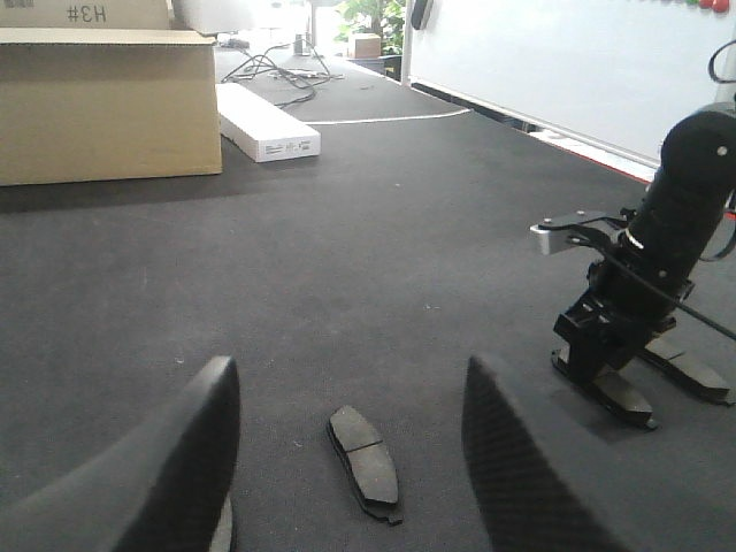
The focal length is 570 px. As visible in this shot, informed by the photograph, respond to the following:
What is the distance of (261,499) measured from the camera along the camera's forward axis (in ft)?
1.34

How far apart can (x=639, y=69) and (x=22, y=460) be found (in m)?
1.18

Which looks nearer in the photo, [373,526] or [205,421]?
[205,421]

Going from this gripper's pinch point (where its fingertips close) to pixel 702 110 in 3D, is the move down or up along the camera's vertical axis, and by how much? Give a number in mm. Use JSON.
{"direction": "up", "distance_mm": 125}

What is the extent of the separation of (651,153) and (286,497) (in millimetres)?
1018

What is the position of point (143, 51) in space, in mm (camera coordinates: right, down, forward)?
(-333, -316, 904)

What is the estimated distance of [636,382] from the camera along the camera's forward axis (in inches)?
21.39

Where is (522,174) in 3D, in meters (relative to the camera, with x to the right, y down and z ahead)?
(0.331, -0.150, 1.115)

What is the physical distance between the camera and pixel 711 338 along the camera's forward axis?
2.020ft

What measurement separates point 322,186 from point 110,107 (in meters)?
0.37

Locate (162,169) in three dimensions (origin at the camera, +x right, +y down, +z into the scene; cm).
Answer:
(-33.6, -14.3, 100.3)

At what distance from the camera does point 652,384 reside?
54.2 centimetres

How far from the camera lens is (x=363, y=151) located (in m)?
1.22

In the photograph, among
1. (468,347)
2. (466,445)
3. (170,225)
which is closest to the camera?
(466,445)

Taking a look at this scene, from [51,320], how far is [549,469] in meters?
0.63

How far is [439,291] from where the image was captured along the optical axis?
684 millimetres

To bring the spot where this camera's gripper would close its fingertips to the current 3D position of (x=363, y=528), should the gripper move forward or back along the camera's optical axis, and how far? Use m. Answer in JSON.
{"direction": "forward", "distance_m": 0.272}

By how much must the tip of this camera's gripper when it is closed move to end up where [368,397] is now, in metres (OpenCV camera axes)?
(0.013, 0.102, 0.390)

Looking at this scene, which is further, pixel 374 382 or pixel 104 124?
pixel 104 124

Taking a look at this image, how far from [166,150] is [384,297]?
537 millimetres

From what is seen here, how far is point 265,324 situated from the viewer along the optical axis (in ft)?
1.99

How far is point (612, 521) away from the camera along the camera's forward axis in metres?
0.06

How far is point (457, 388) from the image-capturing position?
0.53m

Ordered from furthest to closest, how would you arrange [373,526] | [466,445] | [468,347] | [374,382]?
[468,347] > [374,382] > [373,526] > [466,445]

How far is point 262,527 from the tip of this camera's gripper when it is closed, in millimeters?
320

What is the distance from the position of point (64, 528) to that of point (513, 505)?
0.218 ft

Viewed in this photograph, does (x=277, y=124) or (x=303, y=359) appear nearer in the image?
(x=303, y=359)
